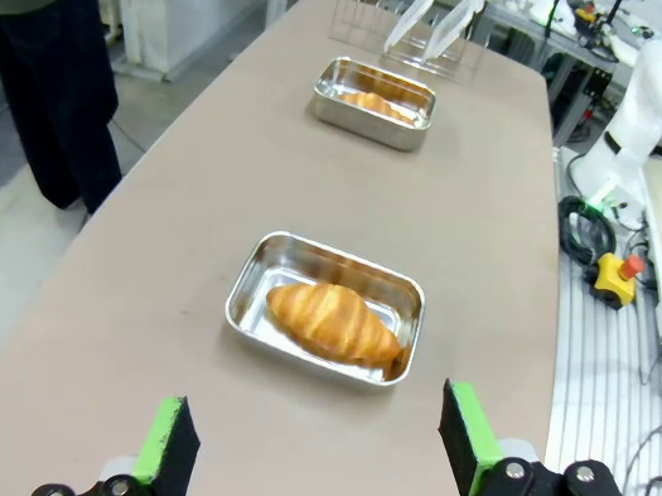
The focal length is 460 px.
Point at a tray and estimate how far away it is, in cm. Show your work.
Location: (284, 259)
Opposite edges: (239, 276), (417, 343)
Size in pixels = √((417 - 239)² + (343 - 276)²) = 190 px
True size ≈ 19.3 cm
Depth = focal length · true size / size in pixels = 460 · 19.3 / 190 = 46.7 cm
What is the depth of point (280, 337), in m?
0.473
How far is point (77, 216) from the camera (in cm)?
159.0
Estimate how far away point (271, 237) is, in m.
0.483
